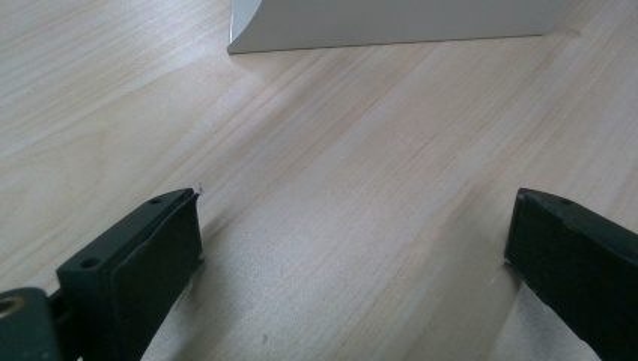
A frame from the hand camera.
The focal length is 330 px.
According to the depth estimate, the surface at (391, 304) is 9.4 cm from the camera.
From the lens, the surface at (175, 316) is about 9.3 cm away.
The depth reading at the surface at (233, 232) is 10.4 cm.
